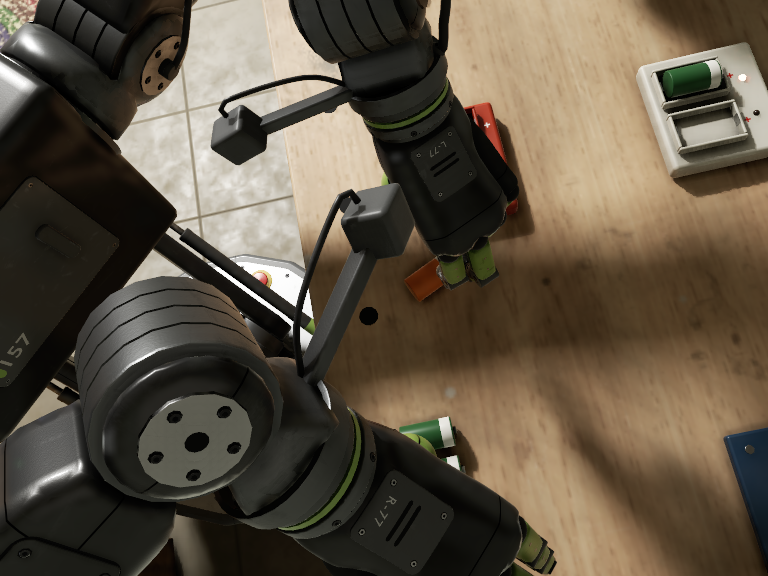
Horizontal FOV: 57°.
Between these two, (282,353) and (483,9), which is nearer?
(483,9)

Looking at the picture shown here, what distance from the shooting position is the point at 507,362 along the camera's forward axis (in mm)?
663

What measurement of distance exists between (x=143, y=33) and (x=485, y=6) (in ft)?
1.27

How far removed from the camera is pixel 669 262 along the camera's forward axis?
671 mm

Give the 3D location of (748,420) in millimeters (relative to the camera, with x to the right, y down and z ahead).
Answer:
(320, 116, 622)

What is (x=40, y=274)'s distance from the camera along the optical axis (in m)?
0.59

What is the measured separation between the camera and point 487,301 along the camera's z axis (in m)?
0.68

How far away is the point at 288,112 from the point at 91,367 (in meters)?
0.22

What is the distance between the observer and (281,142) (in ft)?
5.80

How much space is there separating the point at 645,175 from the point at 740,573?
14.44 inches

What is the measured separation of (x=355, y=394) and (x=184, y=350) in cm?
45.3

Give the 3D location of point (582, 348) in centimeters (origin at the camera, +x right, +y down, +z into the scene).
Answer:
(18.4, 5.6, 65.8)

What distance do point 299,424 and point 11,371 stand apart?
1.524 feet

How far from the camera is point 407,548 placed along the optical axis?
1.017 feet

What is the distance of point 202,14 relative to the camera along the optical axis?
1911mm

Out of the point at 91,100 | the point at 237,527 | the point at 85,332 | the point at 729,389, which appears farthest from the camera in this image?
the point at 237,527

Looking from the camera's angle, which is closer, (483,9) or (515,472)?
(515,472)

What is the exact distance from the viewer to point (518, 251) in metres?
0.69

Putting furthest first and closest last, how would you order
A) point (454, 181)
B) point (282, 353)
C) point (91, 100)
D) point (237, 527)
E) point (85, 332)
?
point (237, 527)
point (282, 353)
point (91, 100)
point (454, 181)
point (85, 332)

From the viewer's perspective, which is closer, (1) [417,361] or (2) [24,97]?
(2) [24,97]

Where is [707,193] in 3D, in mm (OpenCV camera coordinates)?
(313, -91, 686)

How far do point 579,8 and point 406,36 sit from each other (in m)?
0.46

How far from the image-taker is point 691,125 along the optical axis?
0.69 metres
